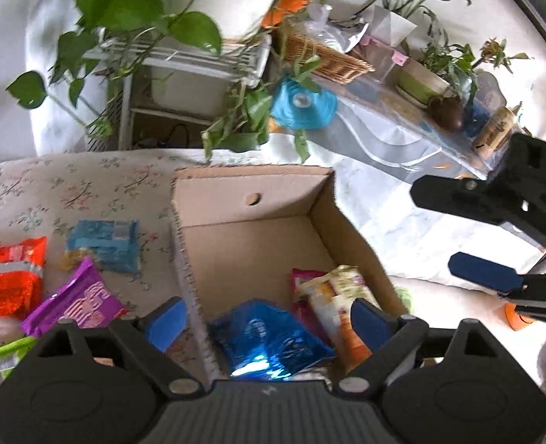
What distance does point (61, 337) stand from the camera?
69 millimetres

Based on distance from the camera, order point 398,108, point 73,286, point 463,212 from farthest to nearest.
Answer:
point 398,108 → point 73,286 → point 463,212

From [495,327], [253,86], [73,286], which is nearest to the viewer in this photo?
[73,286]

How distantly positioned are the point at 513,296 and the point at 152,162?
429 mm

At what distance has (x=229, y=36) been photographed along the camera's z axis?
0.31 meters

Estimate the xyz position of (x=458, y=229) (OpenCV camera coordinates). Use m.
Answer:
(0.481, 0.015, 0.638)

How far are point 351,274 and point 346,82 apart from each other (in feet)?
1.20

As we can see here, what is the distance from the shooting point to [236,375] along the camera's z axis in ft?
0.57

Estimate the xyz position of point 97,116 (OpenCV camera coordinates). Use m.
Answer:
(-0.356, -0.219, 0.483)

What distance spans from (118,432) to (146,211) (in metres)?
0.31

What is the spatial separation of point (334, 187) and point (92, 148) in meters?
0.49

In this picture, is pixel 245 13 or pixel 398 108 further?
pixel 398 108

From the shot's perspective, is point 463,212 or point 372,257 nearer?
point 463,212

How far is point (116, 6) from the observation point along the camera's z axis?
17.6 cm

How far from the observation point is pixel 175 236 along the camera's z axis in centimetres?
24.6

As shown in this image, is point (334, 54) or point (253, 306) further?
point (334, 54)

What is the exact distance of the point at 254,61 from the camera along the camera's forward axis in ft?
1.11

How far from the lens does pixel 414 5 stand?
0.46 metres

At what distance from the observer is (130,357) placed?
2.68 inches

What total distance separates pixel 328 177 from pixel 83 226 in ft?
0.92

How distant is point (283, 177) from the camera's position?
311 mm

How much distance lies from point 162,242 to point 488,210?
290 mm

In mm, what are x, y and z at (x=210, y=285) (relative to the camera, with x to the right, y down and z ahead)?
(-60, 61, 269)
